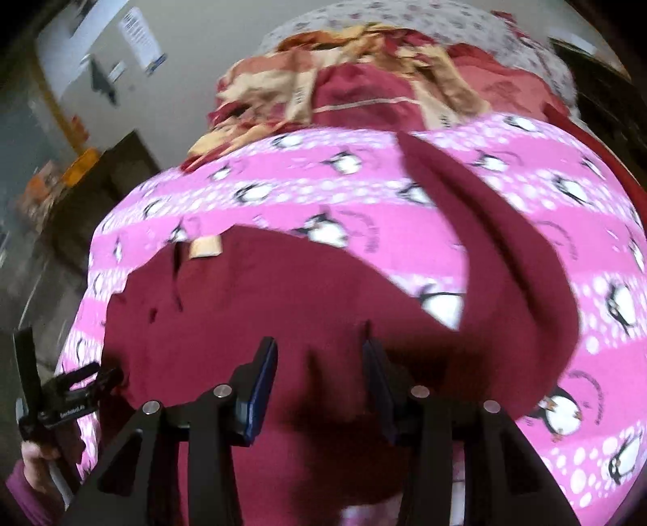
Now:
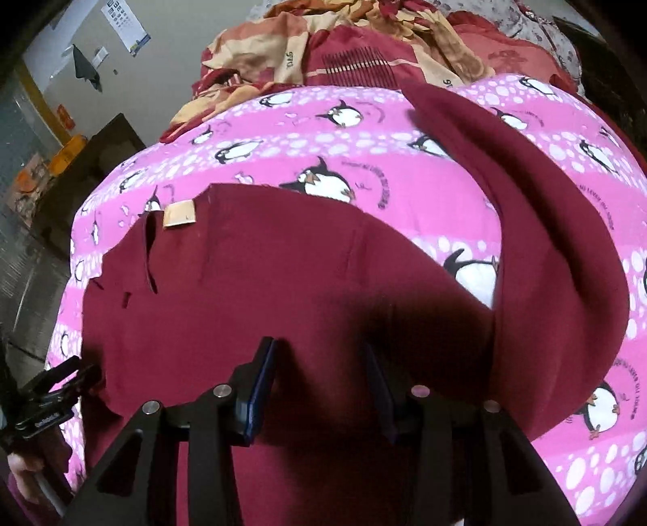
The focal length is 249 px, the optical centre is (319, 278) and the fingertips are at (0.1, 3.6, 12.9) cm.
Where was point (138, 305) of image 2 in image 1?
[164, 321]
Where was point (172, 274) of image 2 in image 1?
[197, 297]
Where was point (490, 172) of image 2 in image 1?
[462, 218]
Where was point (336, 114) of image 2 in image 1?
[339, 160]
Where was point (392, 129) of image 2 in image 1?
[385, 177]
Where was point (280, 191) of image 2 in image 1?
[290, 236]
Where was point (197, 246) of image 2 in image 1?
[220, 275]
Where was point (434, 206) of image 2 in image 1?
[413, 250]
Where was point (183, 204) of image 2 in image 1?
[209, 239]
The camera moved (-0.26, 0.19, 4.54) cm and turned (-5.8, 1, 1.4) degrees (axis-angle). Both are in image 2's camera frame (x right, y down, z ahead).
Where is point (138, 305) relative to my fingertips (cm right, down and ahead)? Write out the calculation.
Same point in image 1: (164, 321)
Lens distortion: too large to triangulate
Depth by eye ≈ 18.8 cm
Right of the camera ≈ -17.0 cm
Down from the camera ≈ 2.5 cm
Offset = (right, down, depth) - fingertips = (-17.0, 2.5, 18.8) - (0.1, 3.6, 12.9) = (-17.1, -1.1, 5.9) cm
Between the fingers? no
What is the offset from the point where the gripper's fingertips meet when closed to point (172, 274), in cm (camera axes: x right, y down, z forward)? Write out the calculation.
Same point in image 1: (197, 297)
Lens distortion: too large to triangulate
Depth by eye ≈ 18.5 cm
Right of the camera ≈ -12.5 cm
Down from the camera ≈ -0.3 cm
Offset = (right, down, depth) - fingertips = (-12.5, -0.3, 18.5) - (0.1, 3.6, 12.9) = (-12.6, -3.9, 5.6) cm
Between the fingers? no
